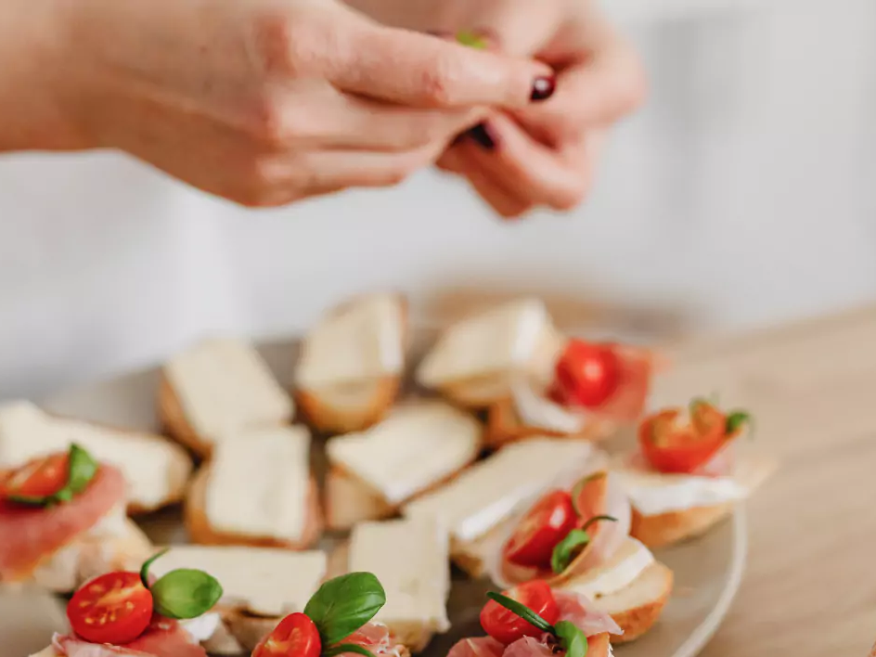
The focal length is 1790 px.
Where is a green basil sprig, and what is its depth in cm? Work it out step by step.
Location: (557, 630)
Edges: (489, 592), (585, 655)
Size in the image = sqrt((585 - 489)^2 + (655 - 592)^2) = 115 px
Real size: about 3.6 cm
Distance from the camera = focal length * real size / size in the image = 1790 * 3.6 / 115 = 56.0 cm
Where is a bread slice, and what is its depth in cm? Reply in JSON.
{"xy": [56, 433], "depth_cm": 75.8}
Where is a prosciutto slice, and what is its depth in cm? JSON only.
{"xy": [36, 526], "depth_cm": 66.9}
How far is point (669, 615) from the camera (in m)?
0.62
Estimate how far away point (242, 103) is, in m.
0.64
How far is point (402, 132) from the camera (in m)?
0.66
